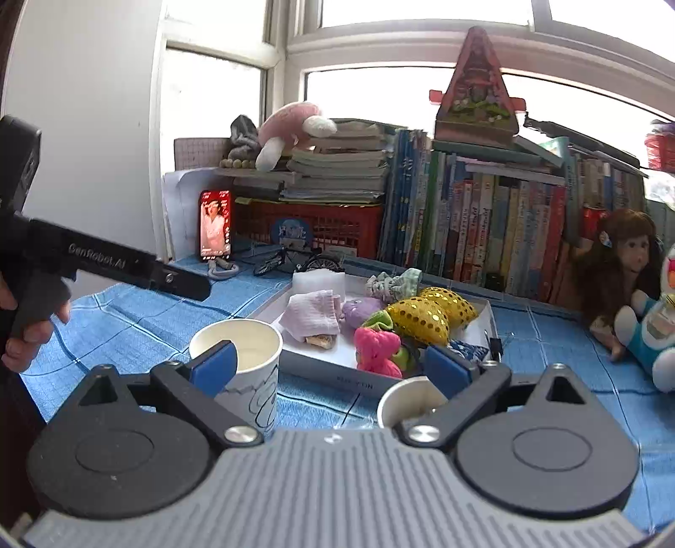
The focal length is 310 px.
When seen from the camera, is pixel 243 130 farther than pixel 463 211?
Yes

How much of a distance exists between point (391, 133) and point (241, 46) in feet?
1.568

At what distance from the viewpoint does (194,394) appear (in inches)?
2.70

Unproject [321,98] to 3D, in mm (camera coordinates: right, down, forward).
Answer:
(-41, -504, 827)

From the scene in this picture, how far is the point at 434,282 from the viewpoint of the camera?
57.4cm

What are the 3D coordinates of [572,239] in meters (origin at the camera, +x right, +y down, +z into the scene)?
(0.452, -0.058, 0.474)

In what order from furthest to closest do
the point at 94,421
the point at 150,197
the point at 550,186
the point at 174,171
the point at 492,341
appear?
the point at 174,171, the point at 150,197, the point at 550,186, the point at 492,341, the point at 94,421

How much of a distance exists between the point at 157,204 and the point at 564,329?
2.618 ft

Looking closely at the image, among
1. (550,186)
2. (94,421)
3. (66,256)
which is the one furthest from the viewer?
(550,186)

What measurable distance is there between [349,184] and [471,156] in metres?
0.243

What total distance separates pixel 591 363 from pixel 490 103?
1.728 ft

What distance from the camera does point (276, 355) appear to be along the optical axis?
0.225 meters

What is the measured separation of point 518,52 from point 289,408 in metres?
0.853

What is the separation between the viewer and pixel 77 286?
41.5cm

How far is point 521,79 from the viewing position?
1.872 feet

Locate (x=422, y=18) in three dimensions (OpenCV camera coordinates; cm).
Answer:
(23.4, -68.3, 62.5)

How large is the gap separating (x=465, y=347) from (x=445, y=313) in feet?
0.154

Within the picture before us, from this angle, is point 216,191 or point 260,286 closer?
point 260,286

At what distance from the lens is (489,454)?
46 millimetres

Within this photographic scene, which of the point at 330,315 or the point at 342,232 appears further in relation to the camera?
the point at 342,232

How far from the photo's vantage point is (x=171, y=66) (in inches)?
20.06

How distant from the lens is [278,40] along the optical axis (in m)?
0.740

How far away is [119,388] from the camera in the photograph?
0.213 ft
